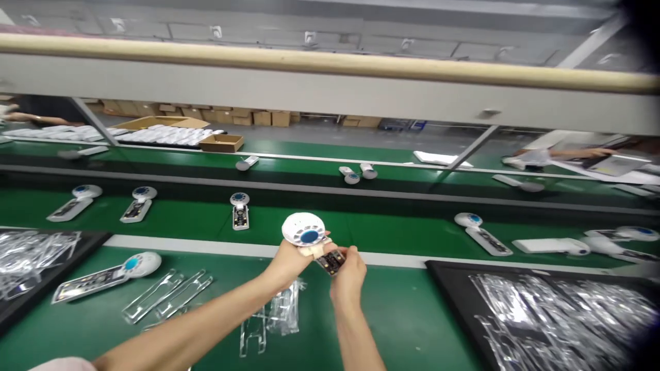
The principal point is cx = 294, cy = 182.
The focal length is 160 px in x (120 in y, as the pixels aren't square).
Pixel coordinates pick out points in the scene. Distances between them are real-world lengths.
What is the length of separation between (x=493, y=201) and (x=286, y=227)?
819mm

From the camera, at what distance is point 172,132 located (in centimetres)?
114.5

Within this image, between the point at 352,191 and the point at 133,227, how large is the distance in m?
0.74

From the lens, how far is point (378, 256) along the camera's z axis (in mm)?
456

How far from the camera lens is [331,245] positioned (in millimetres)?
242

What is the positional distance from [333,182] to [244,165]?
1.545 feet

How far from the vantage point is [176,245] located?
0.45m

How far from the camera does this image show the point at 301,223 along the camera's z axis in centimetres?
22.8

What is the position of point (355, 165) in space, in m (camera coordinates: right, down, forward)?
(0.339, -0.128, 0.893)

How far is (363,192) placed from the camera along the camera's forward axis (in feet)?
1.97

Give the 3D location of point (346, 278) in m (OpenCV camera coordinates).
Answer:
(0.083, 0.202, 0.255)

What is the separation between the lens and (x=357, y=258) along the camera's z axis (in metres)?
0.28

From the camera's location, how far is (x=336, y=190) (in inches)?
23.75

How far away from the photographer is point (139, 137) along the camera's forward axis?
100.7 centimetres

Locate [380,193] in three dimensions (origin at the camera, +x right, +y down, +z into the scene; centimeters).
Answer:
(32.4, 5.4, 60.3)

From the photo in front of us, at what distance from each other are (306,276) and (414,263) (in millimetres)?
301
